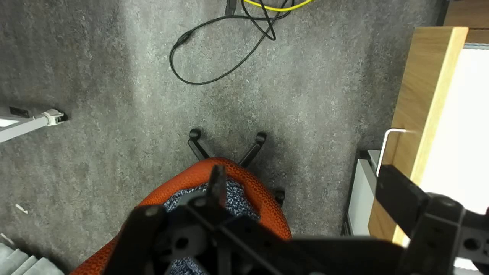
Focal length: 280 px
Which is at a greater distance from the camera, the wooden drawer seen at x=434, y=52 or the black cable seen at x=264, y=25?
The black cable

